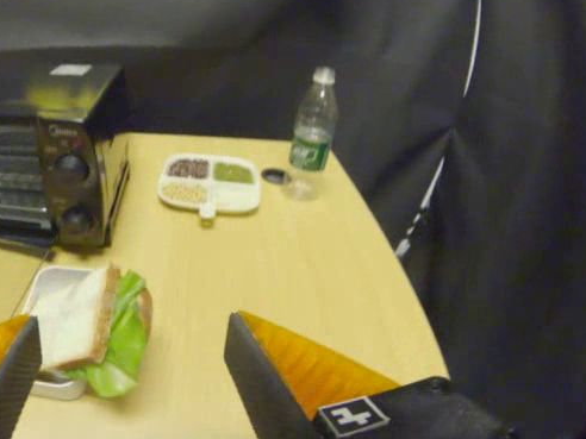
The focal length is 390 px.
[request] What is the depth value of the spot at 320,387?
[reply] 10.8 cm.
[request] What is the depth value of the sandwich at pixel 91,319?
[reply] 22.6 cm.
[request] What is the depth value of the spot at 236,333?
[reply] 14.5 cm.
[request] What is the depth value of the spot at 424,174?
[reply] 94.7 cm.
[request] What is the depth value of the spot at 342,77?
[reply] 75.7 cm.
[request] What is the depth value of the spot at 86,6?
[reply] 53.9 cm.
